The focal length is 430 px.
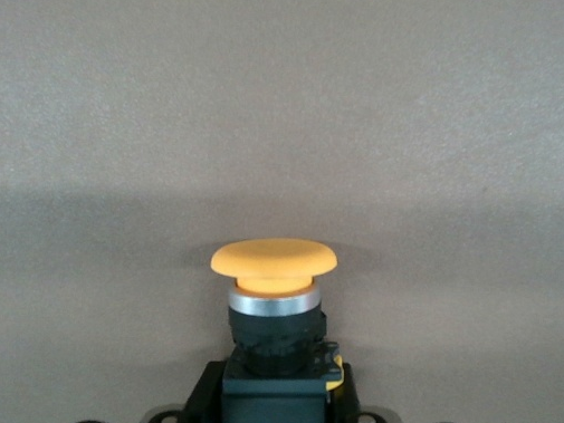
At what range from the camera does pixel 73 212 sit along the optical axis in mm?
153

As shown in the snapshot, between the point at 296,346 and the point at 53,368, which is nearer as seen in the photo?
the point at 296,346

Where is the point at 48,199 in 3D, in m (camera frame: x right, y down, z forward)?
(-0.080, -0.004, 0.153)

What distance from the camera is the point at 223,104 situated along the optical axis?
14.8 centimetres

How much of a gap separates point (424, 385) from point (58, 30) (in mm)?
176

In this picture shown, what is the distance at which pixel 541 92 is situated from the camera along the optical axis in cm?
14.3

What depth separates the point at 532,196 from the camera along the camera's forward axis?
0.146 meters

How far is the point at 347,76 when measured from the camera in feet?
0.479

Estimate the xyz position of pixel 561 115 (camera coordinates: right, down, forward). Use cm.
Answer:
(9.5, -3.3, 14.4)

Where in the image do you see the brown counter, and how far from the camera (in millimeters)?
[302,101], 147 millimeters

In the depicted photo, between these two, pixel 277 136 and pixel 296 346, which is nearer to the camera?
pixel 296 346

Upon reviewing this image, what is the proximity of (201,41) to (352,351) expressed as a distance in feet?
0.388

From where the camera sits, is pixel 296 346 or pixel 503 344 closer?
pixel 296 346

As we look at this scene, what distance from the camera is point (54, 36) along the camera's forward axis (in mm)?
149

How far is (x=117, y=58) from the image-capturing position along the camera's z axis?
14.9cm

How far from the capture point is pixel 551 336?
149 mm

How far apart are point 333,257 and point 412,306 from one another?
0.040m

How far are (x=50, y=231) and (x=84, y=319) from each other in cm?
3.3

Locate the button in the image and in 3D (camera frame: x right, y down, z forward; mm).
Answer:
(276, 336), at (-2, 37, 125)
